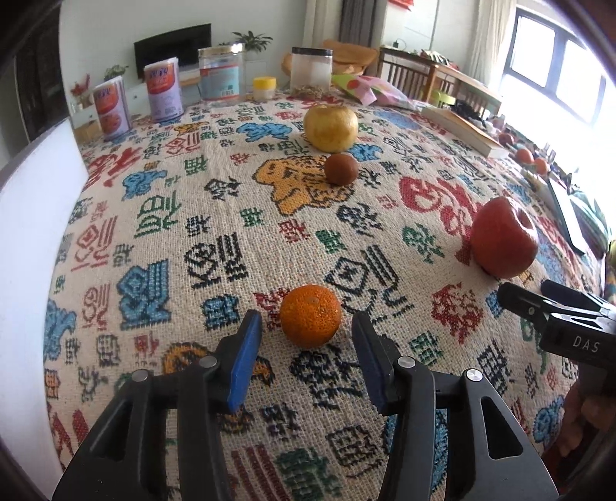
The real-world distance between the spot at pixel (380, 177) and the spot at pixel (149, 324) is approximately 243 mm.
The direct distance between the spot at pixel (227, 306) and the spot at pixel (292, 140) works out to 224 mm.
The spot at pixel (292, 140) lies at roughly 272 mm from the camera.
The spot at pixel (141, 169) lies at roughly 225 mm from the camera.
The vector from the spot at pixel (141, 169) to the spot at pixel (240, 217) has a length of 171 mm.
The estimated depth of the spot at pixel (227, 306) from the camera is 133 mm.
